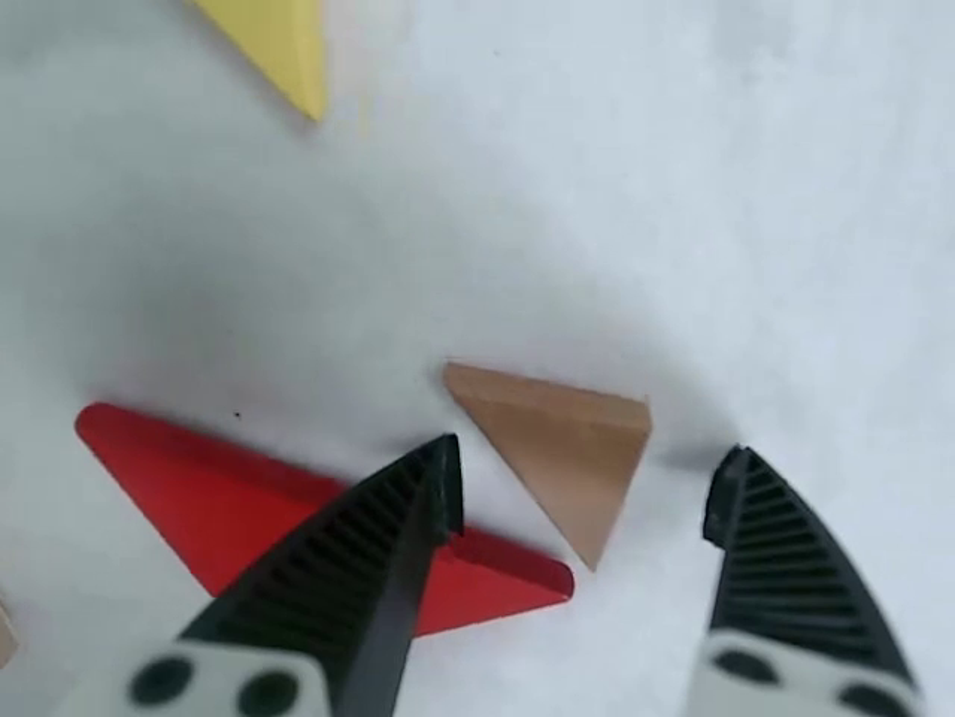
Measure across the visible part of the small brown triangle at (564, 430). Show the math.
Actual size ≈ 2.1 cm
Edges: (514, 471), (611, 394)
Apparent size = √((611 - 514)² + (471 - 394)²) = 124 px
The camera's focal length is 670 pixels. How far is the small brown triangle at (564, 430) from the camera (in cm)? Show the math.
Depth = focal length × actual size / apparent size = 670 × 2.1 / 124 = 11.3 cm
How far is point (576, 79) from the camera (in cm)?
8.9
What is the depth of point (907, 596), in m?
0.131
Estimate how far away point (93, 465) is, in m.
0.130
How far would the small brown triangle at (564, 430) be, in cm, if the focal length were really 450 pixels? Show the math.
Depth = focal length × actual size / apparent size = 450 × 2.1 / 124 = 7.6 cm
